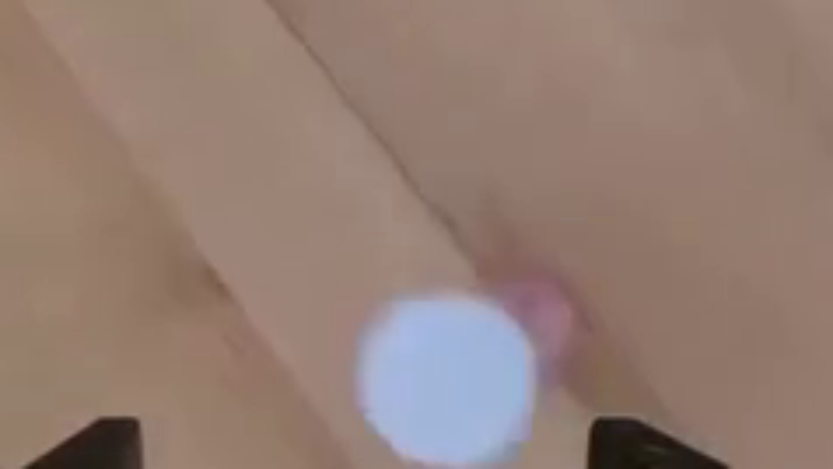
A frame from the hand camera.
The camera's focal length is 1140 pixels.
Planning a pinch grasp: is the white cap at <446, 351> narrower than the 0.064 m finger gap? (Y/N)
Y
Guess how far the white cap at <446, 351> is from the lens. Roughly is fine.
0.17 m or so.
